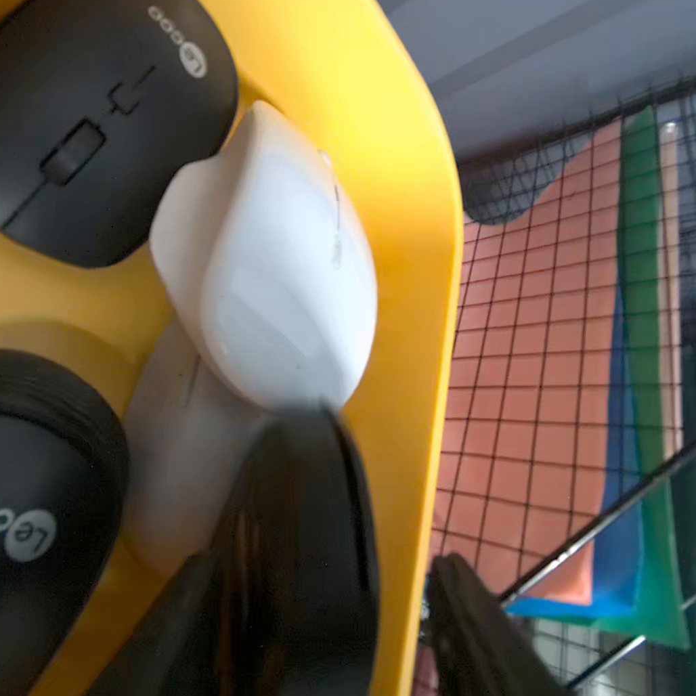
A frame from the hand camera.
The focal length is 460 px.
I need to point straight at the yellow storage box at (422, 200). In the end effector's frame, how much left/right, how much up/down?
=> 36 mm right / 45 mm up
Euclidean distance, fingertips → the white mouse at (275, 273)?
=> roughly 62 mm
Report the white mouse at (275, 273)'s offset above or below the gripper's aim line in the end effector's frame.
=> 50 mm up
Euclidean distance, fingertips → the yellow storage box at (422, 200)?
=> roughly 134 mm
